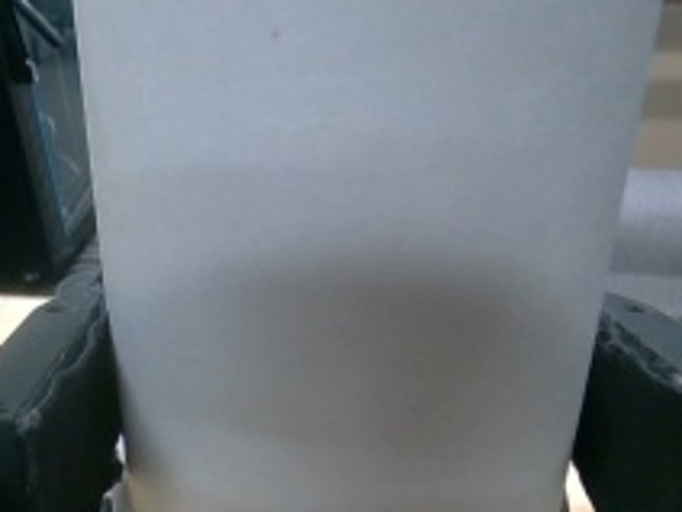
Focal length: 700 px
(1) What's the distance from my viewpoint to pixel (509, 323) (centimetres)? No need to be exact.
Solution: About 6 centimetres.
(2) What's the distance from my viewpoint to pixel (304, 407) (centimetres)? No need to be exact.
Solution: About 6 centimetres.
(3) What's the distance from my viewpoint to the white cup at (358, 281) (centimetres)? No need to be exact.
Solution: About 6 centimetres.
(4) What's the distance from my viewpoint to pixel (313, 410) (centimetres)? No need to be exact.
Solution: About 6 centimetres.
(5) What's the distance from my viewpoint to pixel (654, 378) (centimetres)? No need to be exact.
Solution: About 8 centimetres.
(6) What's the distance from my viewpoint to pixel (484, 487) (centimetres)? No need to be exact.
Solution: About 7 centimetres.
